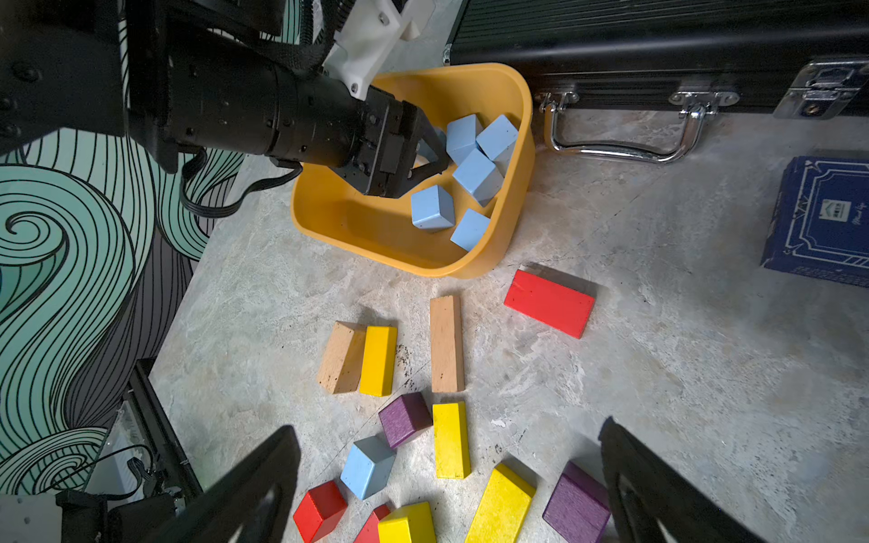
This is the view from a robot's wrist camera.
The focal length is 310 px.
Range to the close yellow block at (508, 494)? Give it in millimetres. roughly 211 mm
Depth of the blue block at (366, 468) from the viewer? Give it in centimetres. roughly 25 cm
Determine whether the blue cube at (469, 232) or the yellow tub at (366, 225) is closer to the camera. the blue cube
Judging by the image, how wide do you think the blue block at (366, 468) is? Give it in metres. roughly 0.04 m
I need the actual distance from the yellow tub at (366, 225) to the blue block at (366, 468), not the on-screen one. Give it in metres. roughly 0.22 m
